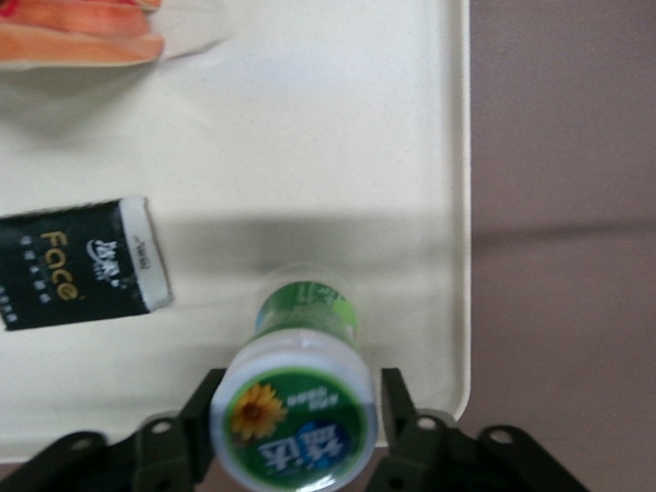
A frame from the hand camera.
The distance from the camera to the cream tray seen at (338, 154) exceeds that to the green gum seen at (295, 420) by 2.5 inches.
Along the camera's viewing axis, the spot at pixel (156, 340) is 8.3 inches out.
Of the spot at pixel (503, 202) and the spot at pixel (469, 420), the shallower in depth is the spot at pixel (503, 202).
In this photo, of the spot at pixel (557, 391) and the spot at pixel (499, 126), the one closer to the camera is the spot at pixel (499, 126).
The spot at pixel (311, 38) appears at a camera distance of 6.8 inches.
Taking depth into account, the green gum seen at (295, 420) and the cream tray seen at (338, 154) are 4.6 inches apart.
